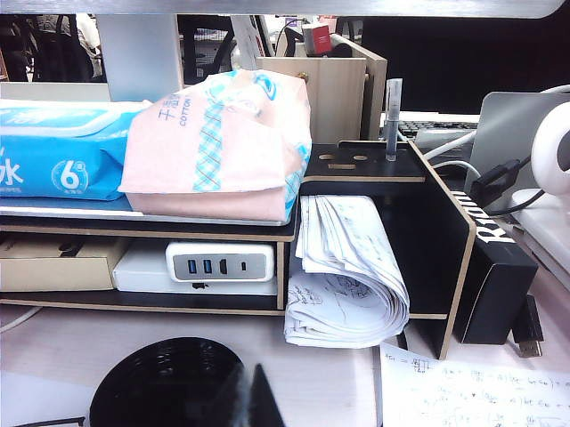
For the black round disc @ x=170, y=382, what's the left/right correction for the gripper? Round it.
0.08 metres to the left.

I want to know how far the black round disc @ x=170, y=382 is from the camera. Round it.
0.30 metres.

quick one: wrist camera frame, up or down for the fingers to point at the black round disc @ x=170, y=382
Down.

